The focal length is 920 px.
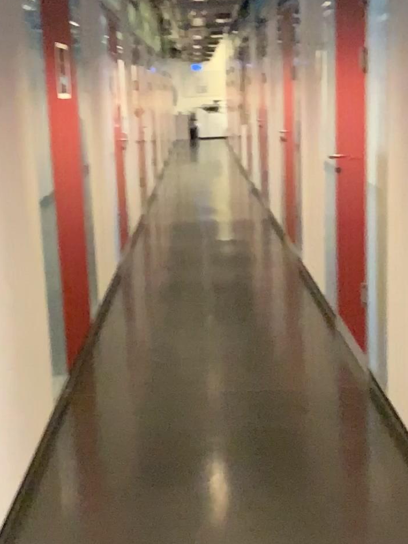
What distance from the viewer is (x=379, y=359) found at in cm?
382

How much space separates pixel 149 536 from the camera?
3050 millimetres

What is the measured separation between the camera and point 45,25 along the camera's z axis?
451 cm

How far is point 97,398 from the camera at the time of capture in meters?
4.46

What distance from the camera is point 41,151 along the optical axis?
4.33m

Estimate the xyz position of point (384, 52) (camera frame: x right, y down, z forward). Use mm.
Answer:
(674, -827, 3505)

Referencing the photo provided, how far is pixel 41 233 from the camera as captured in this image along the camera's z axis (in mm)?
4258

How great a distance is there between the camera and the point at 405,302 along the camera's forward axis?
3.46 meters

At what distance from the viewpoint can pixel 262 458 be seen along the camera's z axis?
3682 mm

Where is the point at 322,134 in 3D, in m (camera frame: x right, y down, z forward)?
(0.64, -0.75, 5.03)

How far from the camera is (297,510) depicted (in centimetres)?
323
